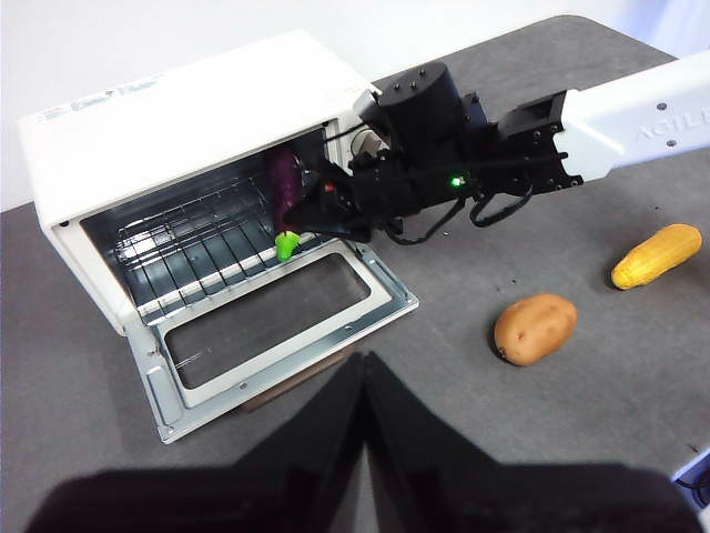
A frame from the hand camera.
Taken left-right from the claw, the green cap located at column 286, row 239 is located 0.085 meters left.
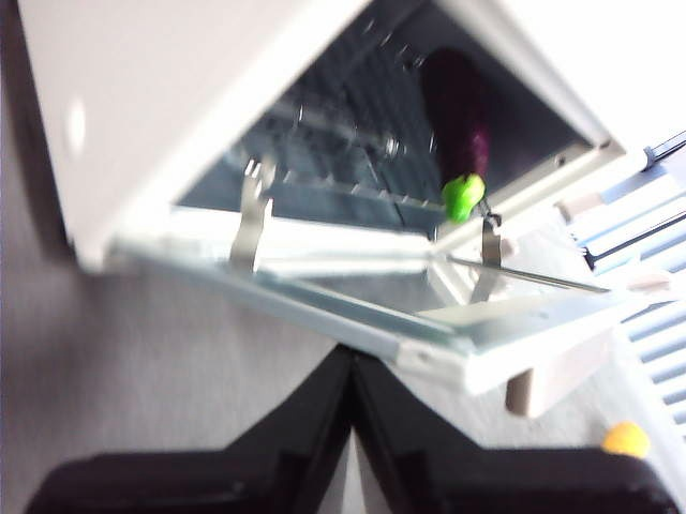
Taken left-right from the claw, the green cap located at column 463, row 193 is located 0.066 meters right.
